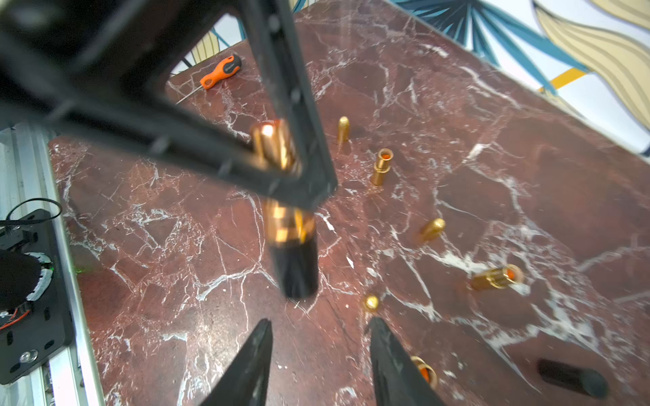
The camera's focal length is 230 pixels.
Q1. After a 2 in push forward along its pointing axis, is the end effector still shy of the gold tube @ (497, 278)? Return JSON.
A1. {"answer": true}

